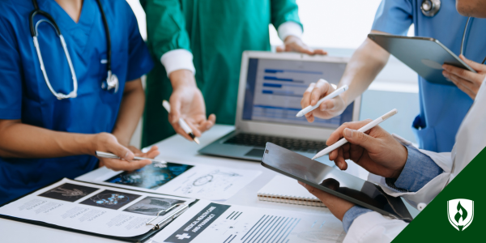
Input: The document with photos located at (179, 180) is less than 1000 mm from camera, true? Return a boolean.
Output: True
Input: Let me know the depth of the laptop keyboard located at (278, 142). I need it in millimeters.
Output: About 1042 mm
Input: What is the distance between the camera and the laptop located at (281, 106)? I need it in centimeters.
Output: About 111.7 cm
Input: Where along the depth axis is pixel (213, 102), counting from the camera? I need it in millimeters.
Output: About 1254 mm
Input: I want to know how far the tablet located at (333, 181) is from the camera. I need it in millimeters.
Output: About 660 mm
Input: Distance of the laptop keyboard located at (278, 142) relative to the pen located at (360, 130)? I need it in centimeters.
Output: About 38.4 cm
